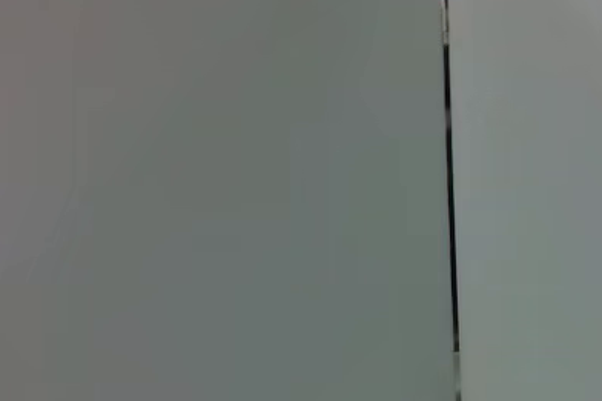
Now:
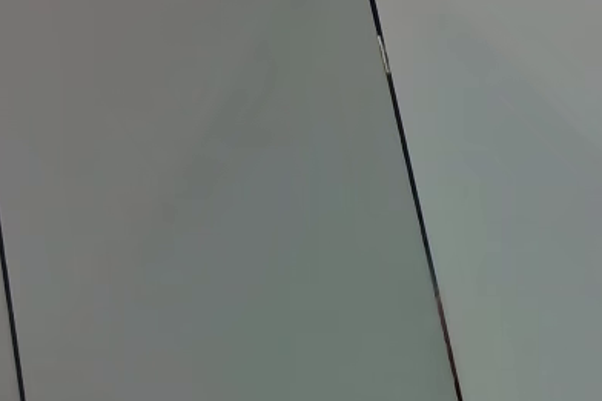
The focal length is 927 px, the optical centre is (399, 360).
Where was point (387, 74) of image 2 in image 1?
[444, 45]
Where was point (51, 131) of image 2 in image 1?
[4, 44]
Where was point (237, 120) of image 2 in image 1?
[246, 72]
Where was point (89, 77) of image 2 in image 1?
out of view
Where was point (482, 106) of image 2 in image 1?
[563, 119]
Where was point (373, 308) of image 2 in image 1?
[375, 337]
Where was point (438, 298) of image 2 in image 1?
[456, 338]
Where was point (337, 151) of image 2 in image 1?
[364, 133]
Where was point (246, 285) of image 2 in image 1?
[222, 284]
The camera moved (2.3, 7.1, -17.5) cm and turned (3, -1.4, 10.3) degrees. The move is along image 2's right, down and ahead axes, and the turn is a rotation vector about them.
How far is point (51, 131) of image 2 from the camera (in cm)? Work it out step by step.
In image 1: (4, 44)
Lens distortion: small
Corrected for the turn = (4, 44) rotated by (-3, 1.4, -10.3) degrees = (-9, 171)
Disparity in x = -9 - 51 = -60 px
Pixels from centre = -9 - 399 = -408 px
Depth = (focal length × move right - pixels from centre × move ahead) / disparity = (927 × 2.3 - (-408) × (-17.5)) / (-60) = (2132.1 - 7140) / (-60) = -5007.9 / (-60) = 83.5 cm
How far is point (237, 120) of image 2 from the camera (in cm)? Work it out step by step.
In image 1: (246, 72)
Lens distortion: small
Corrected for the turn = (246, 72) rotated by (-3, 1.4, -10.3) degrees = (227, 154)
Disparity in y = 154 - 120 = 34 px
Pixels from centre = 154 - 360 = -206 px
Depth = (focal length × move down - pixels from centre × move ahead) / disparity = (927 × 7.1 - (-206) × (-17.5)) / 34 = (6581.7 - 3605) / 34 = 2976.7 / 34 = 87.5 cm
